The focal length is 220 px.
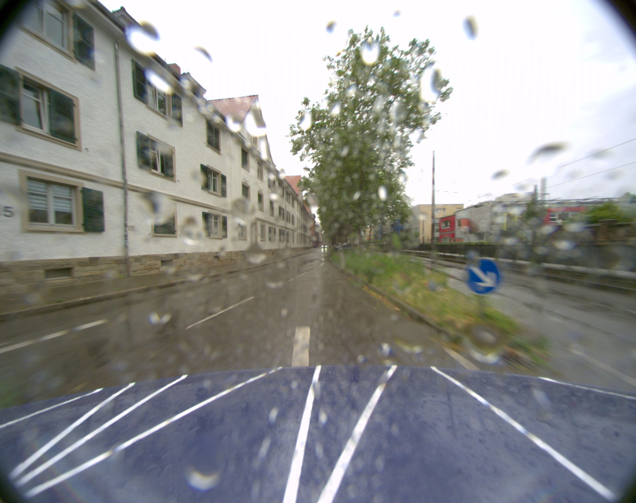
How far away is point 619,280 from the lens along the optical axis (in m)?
5.78

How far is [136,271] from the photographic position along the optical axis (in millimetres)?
9764

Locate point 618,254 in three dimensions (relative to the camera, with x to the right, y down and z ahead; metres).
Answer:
(8.45, 0.02, 6.31)

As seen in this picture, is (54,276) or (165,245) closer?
(54,276)

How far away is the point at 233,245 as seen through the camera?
16944 mm

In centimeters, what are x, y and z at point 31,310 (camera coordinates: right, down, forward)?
(-672, 130, 521)

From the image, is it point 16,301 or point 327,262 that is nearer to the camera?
point 16,301

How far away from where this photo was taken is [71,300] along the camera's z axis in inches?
237

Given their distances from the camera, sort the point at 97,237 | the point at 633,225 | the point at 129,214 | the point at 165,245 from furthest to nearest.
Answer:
the point at 633,225 > the point at 165,245 > the point at 129,214 > the point at 97,237

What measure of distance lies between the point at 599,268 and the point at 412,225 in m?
67.4

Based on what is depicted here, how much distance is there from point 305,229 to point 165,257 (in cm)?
4594

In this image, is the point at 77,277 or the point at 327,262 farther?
the point at 327,262

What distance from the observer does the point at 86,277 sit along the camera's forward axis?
26.4ft

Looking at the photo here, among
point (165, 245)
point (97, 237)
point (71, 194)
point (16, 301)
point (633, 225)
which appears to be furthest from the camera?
point (633, 225)

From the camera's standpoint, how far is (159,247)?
10.9 meters

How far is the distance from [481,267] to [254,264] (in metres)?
14.5

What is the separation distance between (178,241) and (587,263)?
1763cm

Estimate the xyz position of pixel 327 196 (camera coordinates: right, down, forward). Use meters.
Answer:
(0.97, -7.00, 27.14)

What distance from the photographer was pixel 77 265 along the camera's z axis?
774 cm

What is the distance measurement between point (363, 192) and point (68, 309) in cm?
1469

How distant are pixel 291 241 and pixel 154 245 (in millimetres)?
25839

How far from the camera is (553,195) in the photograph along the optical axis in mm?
33056

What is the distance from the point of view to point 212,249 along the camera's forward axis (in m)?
14.8
